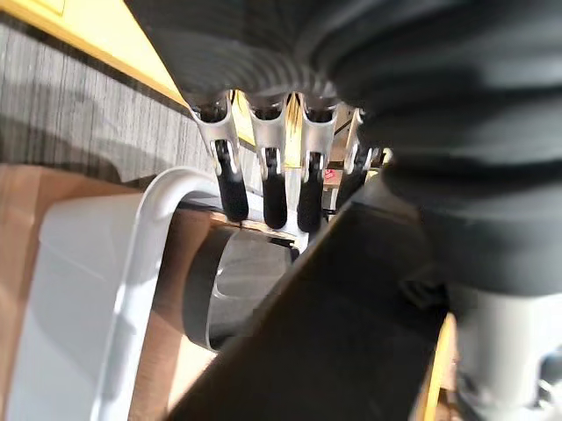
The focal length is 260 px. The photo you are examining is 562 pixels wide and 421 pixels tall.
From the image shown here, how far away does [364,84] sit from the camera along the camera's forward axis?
0.065m

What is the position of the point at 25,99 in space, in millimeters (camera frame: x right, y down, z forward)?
(-558, -253, 552)

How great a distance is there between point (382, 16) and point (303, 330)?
0.250 feet

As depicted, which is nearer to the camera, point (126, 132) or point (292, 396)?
point (292, 396)

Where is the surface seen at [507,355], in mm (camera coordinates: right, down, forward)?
(54, 34, 67)

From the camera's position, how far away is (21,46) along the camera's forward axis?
52.9 centimetres

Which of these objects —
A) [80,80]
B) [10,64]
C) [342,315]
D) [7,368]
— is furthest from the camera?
[80,80]

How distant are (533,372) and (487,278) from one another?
0.148 ft

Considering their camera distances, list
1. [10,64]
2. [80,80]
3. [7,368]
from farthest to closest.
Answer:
[80,80], [10,64], [7,368]

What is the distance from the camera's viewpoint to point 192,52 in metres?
0.082

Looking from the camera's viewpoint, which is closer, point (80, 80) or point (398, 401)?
point (398, 401)

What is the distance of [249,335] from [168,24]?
88 mm

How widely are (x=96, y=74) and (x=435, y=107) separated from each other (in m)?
0.876

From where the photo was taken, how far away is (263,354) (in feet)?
0.236

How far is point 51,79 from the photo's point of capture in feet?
1.933

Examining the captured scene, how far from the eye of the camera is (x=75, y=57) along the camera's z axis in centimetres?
62.4

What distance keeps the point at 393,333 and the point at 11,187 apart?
595mm

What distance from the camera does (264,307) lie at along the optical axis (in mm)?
79

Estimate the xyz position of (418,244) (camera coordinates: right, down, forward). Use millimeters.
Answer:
(67, 13, 140)

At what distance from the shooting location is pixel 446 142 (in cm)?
5.8

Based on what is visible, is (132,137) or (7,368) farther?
(132,137)

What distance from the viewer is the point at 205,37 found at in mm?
75

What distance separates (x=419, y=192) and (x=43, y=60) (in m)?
0.831
